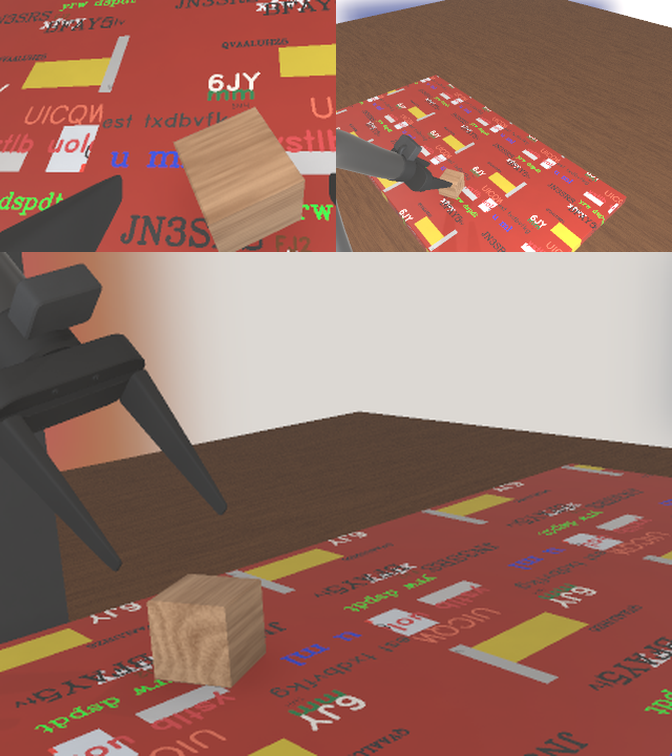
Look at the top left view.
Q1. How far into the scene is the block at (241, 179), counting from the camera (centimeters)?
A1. Roughly 19.8 centimeters.

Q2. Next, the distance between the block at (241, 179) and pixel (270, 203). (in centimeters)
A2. Roughly 2.0 centimeters.

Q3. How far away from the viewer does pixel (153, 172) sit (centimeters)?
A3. Roughly 28.1 centimeters.

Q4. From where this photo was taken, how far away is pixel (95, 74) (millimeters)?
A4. Roughly 364 millimeters.

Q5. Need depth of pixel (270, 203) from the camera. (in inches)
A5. Roughly 7.7 inches.

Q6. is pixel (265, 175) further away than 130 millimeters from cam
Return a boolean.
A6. True

